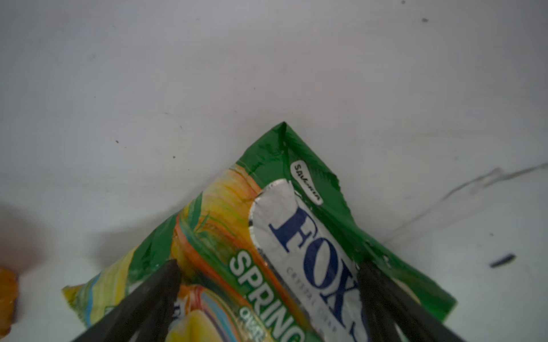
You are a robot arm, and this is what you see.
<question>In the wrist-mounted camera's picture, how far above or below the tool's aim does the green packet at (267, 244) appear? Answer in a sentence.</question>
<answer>Move 1.1 inches up.</answer>
